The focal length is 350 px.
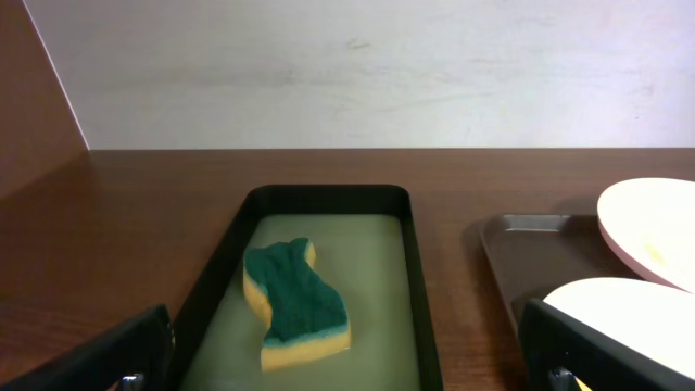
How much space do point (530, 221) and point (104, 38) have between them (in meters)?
0.68

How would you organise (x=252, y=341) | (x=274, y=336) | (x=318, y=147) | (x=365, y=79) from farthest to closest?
(x=318, y=147), (x=365, y=79), (x=252, y=341), (x=274, y=336)

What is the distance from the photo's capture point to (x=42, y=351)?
28.4cm

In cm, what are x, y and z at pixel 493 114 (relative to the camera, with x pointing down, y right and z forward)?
(-13.5, 23.9, 57.6)

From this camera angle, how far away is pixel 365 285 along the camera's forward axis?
13.05 inches

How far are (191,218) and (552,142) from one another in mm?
578

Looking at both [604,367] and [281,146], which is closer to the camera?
[604,367]

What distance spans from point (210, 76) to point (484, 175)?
1.525 feet

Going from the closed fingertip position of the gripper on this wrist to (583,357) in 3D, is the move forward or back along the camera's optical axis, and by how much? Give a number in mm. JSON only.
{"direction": "back", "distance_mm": 25}

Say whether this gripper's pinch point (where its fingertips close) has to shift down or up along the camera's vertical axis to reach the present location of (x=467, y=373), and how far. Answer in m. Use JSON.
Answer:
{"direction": "down", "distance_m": 0.095}

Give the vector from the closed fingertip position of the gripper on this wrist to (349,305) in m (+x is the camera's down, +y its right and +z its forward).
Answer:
(0.062, 0.002, 0.216)

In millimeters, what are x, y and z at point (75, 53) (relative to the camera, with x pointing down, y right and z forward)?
(-236, -450, 575)

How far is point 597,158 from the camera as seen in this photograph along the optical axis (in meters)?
0.56

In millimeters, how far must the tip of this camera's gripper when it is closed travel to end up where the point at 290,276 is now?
215

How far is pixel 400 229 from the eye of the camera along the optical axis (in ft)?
1.32

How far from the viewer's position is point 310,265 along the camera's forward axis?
1.034 feet

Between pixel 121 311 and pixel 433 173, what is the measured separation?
1.389ft

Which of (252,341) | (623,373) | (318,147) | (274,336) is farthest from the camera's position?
(318,147)

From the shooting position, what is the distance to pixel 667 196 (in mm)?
390

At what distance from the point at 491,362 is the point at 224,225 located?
1.062ft

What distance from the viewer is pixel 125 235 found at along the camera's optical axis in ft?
1.39

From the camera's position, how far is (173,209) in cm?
47.1

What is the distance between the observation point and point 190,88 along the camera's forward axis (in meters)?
0.59

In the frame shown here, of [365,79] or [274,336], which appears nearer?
[274,336]

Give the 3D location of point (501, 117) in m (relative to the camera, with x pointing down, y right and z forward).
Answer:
(-0.130, 0.252, 0.578)

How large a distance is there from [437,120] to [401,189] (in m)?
0.24

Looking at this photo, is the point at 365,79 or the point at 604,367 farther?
the point at 365,79
